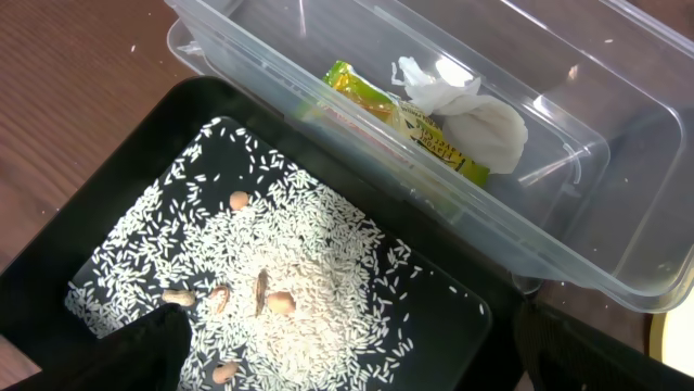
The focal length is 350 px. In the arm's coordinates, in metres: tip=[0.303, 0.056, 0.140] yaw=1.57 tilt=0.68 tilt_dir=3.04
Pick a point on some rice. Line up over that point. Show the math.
Rice: pixel (293, 284)
Where the gripper would land: (331, 294)
Error right in the image: about -0.025 m
Error up in the image: about 0.007 m
Image right, in the arm's axes = (cos(yaw), sin(yaw)) = (cos(1.57), sin(1.57)) = (0.001, 1.000)
Image up, in the arm's axes = (-sin(yaw), cos(yaw)) = (-1.000, 0.001)
Move = error right * image right + error up * image up = -0.025 * (0.001, 1.000) + 0.007 * (-1.000, 0.001) = (-0.007, -0.025) m
Goal = tip + move = (0.303, 0.056) + (-0.007, -0.025) = (0.296, 0.031) m
Distance to move = sqrt((-0.007)^2 + (-0.025)^2) = 0.026 m
Lined up already (within 0.02 m)? 0.026 >= 0.02, so no
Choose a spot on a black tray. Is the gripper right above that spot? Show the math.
Black tray: pixel (129, 152)
Where the gripper would land: (331, 294)
Error right in the image: about -0.129 m
Error up in the image: about 0.087 m
Image right, in the arm's axes = (cos(yaw), sin(yaw)) = (cos(1.57), sin(1.57)) = (0.001, 1.000)
Image up, in the arm's axes = (-sin(yaw), cos(yaw)) = (-1.000, 0.001)
Move = error right * image right + error up * image up = -0.129 * (0.001, 1.000) + 0.087 * (-1.000, 0.001) = (-0.087, -0.129) m
Goal = tip + move = (0.303, 0.056) + (-0.087, -0.129) = (0.216, -0.073) m
Distance to move = sqrt((-0.087)^2 + (-0.129)^2) = 0.156 m
Lined up (within 0.02 m)? 0.156 >= 0.02, so no
